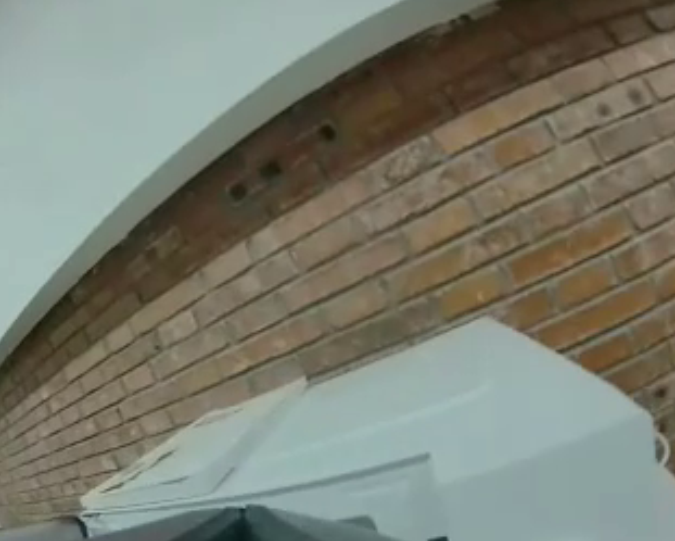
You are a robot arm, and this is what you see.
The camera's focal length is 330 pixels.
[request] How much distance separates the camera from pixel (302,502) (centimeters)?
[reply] Around 16.4cm.
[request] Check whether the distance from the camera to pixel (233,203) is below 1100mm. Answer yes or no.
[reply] Yes
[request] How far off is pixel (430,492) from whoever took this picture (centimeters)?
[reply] Roughly 15.0cm.
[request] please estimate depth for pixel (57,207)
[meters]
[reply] I'd say 0.537m.
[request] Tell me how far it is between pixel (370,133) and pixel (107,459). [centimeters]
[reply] Just about 104.2cm.
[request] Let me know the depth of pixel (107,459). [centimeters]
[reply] It's about 67.7cm away.
